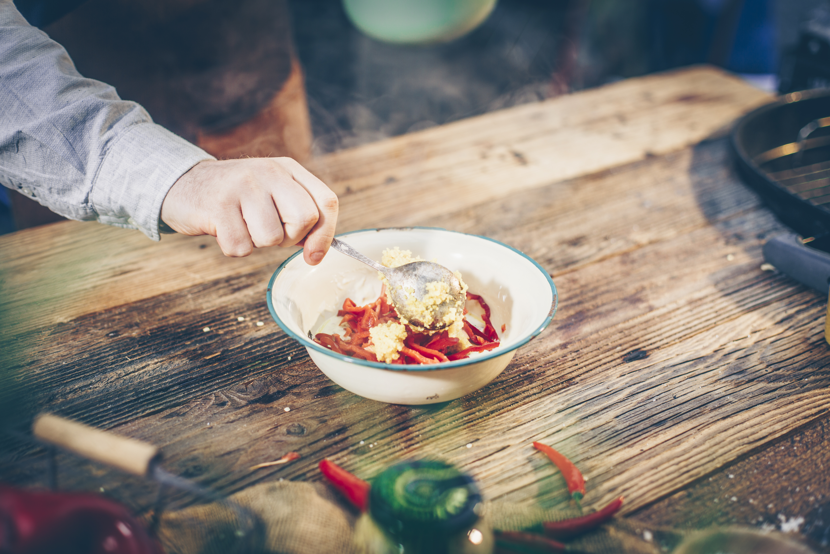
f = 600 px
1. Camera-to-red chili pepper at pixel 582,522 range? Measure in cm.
Roughly 30.1 cm.
